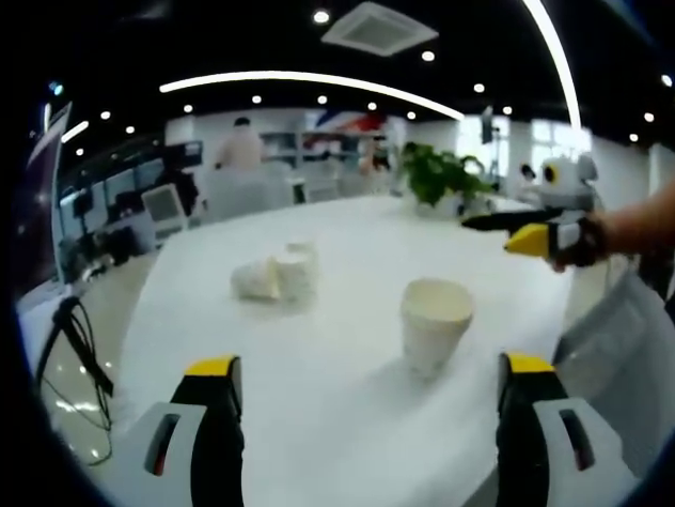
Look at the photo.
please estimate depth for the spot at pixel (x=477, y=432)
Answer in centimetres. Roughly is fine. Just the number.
13
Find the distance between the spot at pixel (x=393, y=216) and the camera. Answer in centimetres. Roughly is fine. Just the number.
90
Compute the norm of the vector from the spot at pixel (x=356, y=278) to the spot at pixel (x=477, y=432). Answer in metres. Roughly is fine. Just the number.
0.34
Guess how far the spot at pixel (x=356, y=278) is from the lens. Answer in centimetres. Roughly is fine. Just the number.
44
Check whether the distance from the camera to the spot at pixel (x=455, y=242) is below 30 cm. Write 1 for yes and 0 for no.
0
